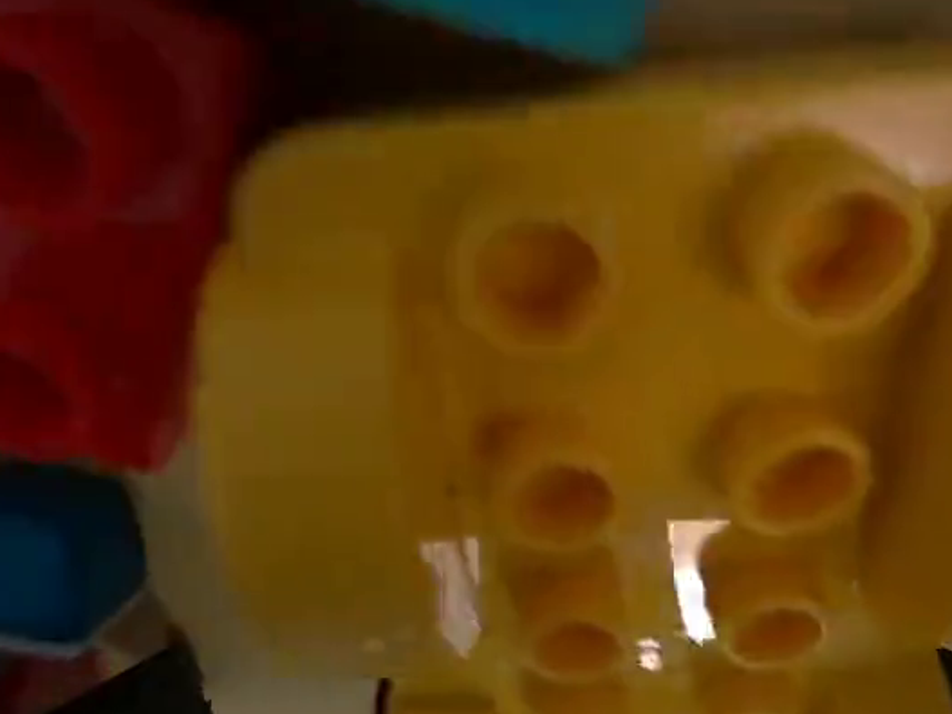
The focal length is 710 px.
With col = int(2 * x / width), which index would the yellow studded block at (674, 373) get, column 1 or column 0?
Column 1
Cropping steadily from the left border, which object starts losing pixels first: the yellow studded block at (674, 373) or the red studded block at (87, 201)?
The red studded block
